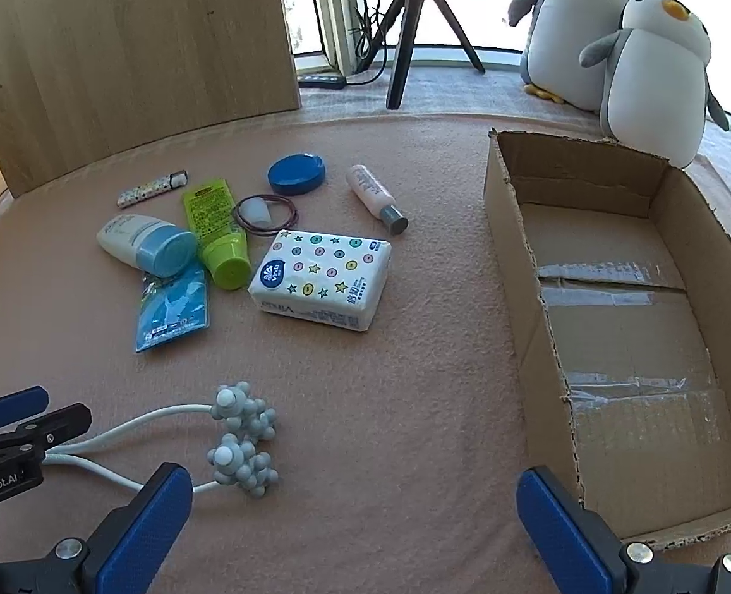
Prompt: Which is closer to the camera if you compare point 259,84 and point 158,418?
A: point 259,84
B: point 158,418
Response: B

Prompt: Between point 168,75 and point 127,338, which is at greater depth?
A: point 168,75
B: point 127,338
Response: A

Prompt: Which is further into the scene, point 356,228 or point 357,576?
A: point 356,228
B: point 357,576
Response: A

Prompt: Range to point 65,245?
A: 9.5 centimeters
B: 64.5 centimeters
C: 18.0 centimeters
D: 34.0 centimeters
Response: D

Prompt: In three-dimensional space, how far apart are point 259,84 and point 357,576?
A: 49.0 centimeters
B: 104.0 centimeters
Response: A

